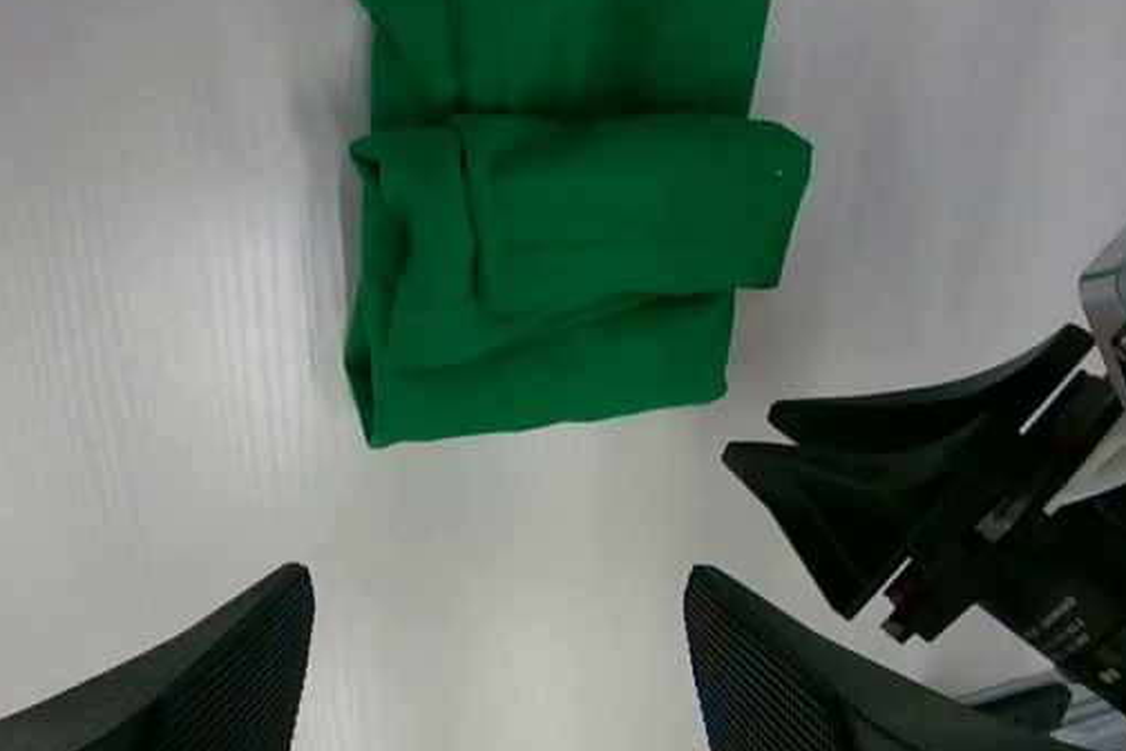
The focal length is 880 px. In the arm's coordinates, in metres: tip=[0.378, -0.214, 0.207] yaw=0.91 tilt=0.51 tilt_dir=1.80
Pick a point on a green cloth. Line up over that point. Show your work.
Green cloth: at (575, 191)
Where the gripper would land: (316, 286)
Error right in the picture ≈ 0.079 m
Error up in the picture ≈ 0.035 m
Picture right, in the arm's axes = (cos(yaw), sin(yaw)) = (cos(0.91), sin(0.91)) = (0.614, 0.790)
Picture up, in the arm's axes = (-sin(yaw), cos(yaw)) = (-0.790, 0.614)
Move = error right × picture right + error up × picture up = 0.079 × (0.614, 0.790) + 0.035 × (-0.790, 0.614) = (0.021, 0.084) m
Goal = tip + move = (0.378, -0.214) + (0.021, 0.084) = (0.399, -0.130) m
Distance to move = √(0.021² + 0.084²) = 0.087 m
Lined up to begin with (within 0.02 m)? 0.087 ≥ 0.02, so no
